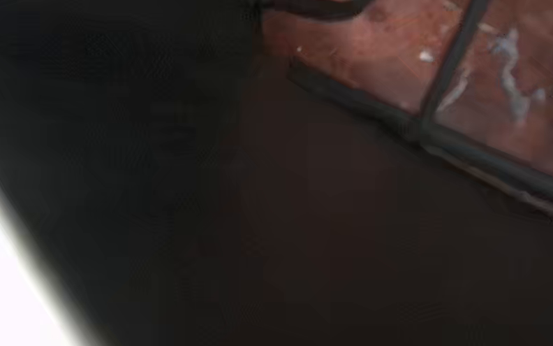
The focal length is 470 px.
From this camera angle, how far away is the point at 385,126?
0.298 ft

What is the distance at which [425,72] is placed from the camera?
8.6 centimetres

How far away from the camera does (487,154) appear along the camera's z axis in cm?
8.0

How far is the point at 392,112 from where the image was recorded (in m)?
0.091

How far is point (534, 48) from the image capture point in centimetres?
7.4

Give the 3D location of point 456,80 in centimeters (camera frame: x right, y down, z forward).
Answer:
(3.1, -1.5, 8.2)

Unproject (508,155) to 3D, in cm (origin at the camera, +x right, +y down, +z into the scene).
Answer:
(3.8, -0.3, 7.8)

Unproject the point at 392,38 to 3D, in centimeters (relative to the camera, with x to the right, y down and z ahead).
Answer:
(2.2, -2.4, 9.0)

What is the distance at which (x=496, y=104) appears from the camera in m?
0.078

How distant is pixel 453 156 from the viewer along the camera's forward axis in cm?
8.4

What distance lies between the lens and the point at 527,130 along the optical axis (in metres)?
0.075

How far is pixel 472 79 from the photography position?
3.17 inches
